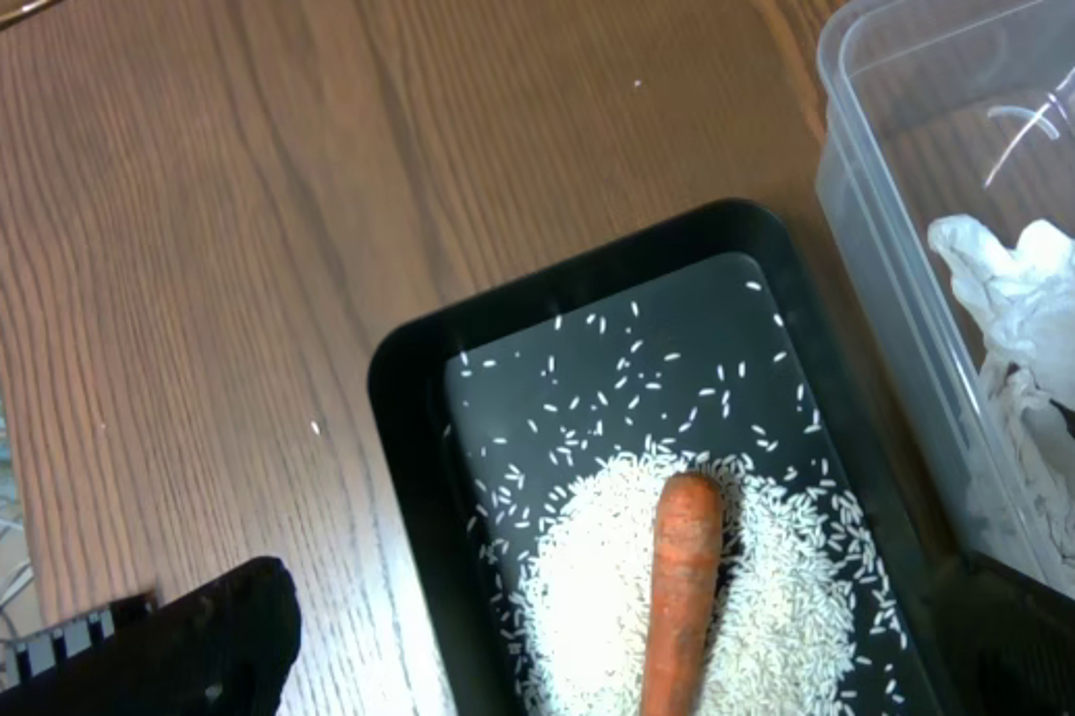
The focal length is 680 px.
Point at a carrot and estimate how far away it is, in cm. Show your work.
Location: (690, 519)
Endpoints: (651, 598), (713, 603)
Span in the image = √((713 - 651)² + (603 - 598)²) = 62 px
True span ≈ 2.5 cm
Distance = focal length × true span / span in the image = 680 × 2.5 / 62 = 27.4 cm
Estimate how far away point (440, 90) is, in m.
0.347
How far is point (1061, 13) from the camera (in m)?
0.247
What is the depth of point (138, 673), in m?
0.067
